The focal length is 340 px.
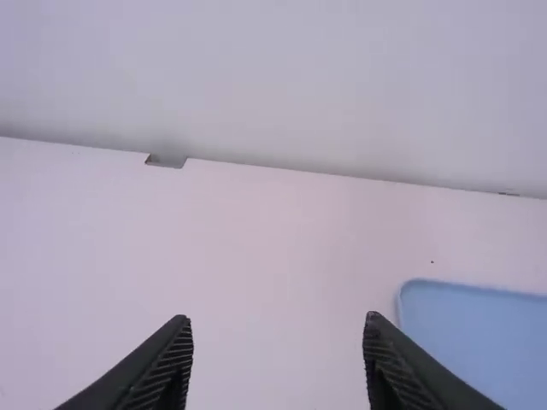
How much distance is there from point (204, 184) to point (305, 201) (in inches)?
6.22

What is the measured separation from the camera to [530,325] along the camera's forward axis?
370 millimetres

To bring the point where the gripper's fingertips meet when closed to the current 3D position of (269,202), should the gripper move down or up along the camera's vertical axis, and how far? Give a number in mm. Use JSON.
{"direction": "up", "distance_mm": 45}

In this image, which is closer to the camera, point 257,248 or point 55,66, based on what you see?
point 257,248

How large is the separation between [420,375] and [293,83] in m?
0.463

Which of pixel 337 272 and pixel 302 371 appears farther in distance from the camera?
pixel 337 272

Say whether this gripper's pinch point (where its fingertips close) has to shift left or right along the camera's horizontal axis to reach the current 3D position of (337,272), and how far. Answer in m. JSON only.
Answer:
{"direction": "right", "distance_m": 0.076}

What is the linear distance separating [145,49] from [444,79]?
41.5 centimetres

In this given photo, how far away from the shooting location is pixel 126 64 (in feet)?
1.610

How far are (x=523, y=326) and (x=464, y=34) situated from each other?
1.147 ft

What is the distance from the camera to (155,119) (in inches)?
21.54

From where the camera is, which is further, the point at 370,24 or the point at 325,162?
the point at 325,162

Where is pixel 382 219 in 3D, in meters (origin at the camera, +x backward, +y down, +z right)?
(-0.485, 0.015, 0.156)

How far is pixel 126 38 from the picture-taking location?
46.5 centimetres

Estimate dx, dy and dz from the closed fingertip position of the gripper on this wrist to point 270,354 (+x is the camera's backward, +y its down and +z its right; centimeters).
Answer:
(-24.0, 11.1, -0.5)

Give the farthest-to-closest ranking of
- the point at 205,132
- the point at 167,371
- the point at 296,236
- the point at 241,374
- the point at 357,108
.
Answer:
the point at 205,132 > the point at 357,108 > the point at 296,236 > the point at 241,374 > the point at 167,371

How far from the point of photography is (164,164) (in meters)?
0.551

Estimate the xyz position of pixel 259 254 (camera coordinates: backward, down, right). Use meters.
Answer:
(-0.426, 0.057, -0.019)

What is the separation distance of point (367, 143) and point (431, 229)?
161mm

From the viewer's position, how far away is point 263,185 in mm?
526

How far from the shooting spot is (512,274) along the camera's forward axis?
42.1cm

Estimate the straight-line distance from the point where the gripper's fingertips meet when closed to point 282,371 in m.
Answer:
0.260

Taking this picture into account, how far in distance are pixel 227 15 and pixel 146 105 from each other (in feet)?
0.644

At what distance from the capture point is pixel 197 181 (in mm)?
523

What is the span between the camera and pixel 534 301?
0.393 m

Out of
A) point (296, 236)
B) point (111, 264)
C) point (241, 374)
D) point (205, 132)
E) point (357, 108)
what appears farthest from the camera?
point (205, 132)

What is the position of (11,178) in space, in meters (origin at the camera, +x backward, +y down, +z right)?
(-0.504, -0.047, -0.400)
